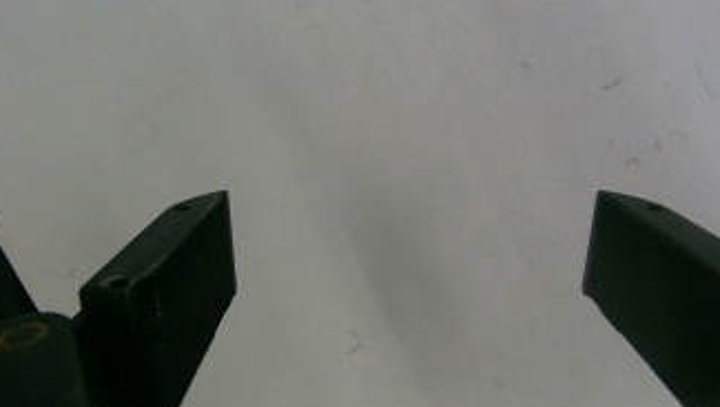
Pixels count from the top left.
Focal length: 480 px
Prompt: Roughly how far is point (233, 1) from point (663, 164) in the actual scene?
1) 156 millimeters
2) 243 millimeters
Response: 1) 156 millimeters

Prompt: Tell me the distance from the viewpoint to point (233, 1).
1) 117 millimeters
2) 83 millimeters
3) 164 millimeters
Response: 3) 164 millimeters

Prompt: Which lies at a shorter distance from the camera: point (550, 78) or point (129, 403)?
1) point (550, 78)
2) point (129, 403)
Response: 2) point (129, 403)

